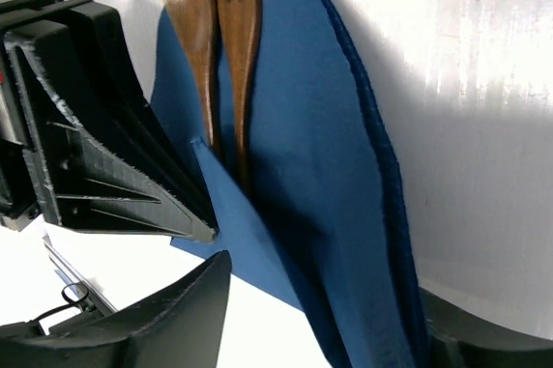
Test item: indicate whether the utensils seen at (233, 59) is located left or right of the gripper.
left
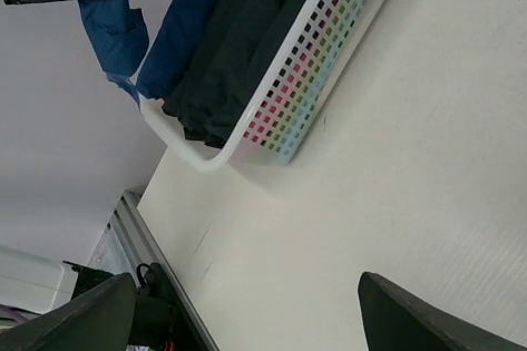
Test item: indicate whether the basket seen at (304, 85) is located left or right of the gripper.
right
